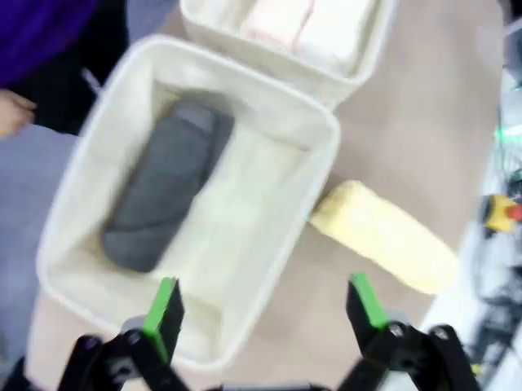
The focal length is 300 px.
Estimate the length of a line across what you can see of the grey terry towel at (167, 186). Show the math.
Actual span ≈ 7.4 cm
Endpoints: (134, 170), (192, 199)
Span in the image = √((192 − 134)² + (199 − 170)²) = 65 px
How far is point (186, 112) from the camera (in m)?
0.305
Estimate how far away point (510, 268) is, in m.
0.606
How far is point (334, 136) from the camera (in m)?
0.264
